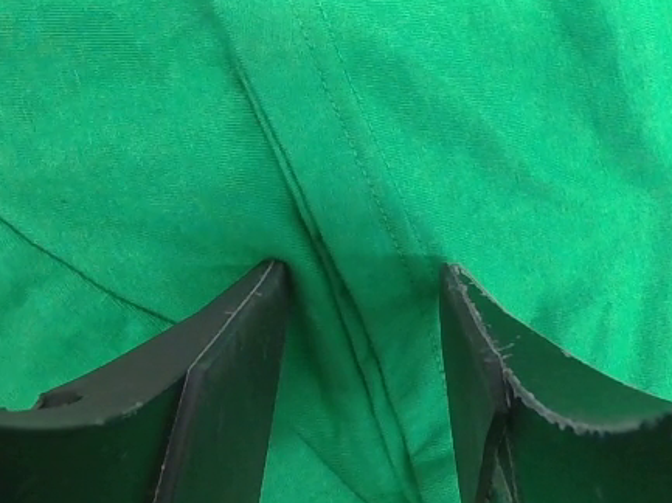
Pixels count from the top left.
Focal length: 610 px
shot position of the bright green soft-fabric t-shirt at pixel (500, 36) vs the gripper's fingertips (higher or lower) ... higher
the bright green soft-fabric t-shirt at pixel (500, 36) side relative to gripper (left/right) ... right
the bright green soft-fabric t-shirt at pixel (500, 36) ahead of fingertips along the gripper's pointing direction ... 4.8 centimeters
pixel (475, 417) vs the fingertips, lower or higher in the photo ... lower
